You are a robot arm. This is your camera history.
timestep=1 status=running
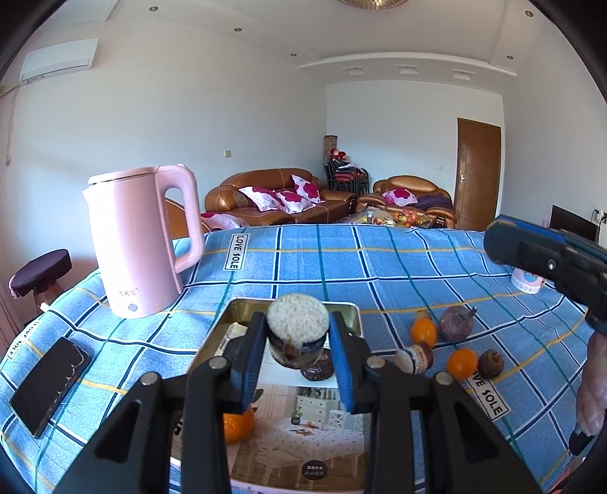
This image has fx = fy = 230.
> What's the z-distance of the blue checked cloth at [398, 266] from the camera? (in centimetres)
39.9
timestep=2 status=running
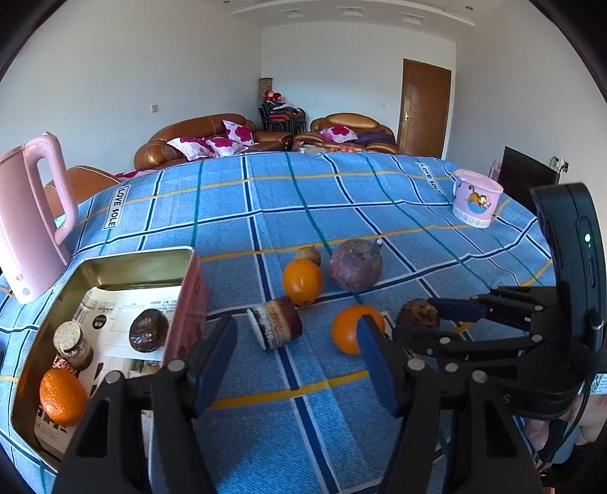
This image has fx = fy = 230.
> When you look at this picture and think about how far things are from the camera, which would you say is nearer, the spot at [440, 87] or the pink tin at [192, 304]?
pink tin at [192, 304]
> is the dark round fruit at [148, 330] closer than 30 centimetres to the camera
Yes.
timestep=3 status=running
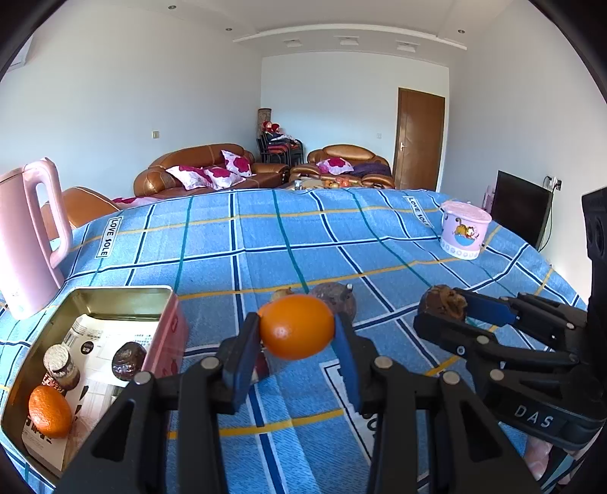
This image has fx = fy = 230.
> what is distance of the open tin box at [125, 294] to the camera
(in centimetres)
18.4
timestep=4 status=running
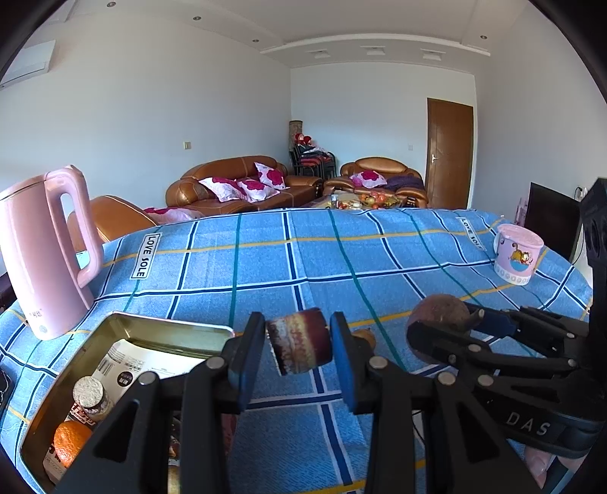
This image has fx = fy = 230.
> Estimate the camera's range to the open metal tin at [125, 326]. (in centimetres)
18.1
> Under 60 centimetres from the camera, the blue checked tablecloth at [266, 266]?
Yes.
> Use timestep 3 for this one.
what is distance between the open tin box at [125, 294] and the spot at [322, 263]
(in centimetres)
24.3
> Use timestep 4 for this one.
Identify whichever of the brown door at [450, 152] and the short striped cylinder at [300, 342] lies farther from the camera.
brown door
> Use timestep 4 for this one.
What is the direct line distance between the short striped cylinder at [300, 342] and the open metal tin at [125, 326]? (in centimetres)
19.2
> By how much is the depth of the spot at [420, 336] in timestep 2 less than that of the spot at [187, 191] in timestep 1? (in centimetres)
16.9
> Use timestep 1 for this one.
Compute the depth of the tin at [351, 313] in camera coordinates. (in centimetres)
25.2
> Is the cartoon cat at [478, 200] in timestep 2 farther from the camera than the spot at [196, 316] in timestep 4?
Yes.
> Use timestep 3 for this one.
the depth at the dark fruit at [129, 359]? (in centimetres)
13.4
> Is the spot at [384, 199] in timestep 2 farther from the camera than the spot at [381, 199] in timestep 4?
No.
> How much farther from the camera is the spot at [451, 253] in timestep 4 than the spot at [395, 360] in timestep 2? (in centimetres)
27.2
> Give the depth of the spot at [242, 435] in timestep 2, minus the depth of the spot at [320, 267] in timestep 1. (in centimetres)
-29.2
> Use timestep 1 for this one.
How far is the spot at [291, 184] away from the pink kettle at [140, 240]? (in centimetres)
299.7
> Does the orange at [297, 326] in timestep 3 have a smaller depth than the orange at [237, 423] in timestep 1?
Yes.
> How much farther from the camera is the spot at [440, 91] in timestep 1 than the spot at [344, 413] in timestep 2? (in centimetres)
261.8
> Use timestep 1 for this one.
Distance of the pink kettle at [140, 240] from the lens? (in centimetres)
27.0
